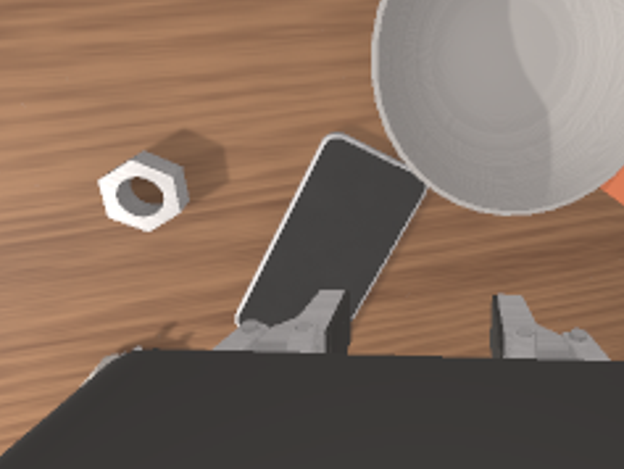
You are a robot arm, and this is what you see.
How far into the scene is the nut at pixel (132, 204), counting from the camera?
[A] 331 millimetres
[B] 499 millimetres
[A] 331 millimetres
Estimate the camera's range to the spot at (22, 399).
[A] 272 millimetres
[B] 408 millimetres
[C] 612 millimetres
[D] 918 millimetres
[B] 408 millimetres
Estimate the camera's range to the spot at (222, 167).
[A] 328 millimetres
[B] 625 millimetres
[A] 328 millimetres
